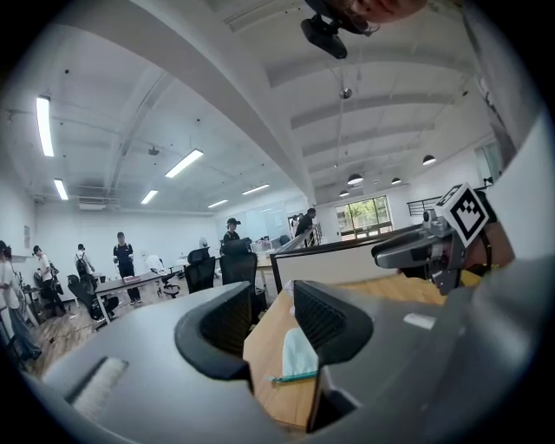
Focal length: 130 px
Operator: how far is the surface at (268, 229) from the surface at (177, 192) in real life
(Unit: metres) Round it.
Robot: About 4.43 metres
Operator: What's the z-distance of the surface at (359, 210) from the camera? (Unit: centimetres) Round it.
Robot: About 578 centimetres
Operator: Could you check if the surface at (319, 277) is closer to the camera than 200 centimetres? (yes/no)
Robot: Yes
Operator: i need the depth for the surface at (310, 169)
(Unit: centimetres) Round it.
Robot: About 565 centimetres
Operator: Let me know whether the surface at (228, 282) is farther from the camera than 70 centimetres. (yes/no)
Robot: Yes
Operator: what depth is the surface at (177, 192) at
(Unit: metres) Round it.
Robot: About 4.93 metres
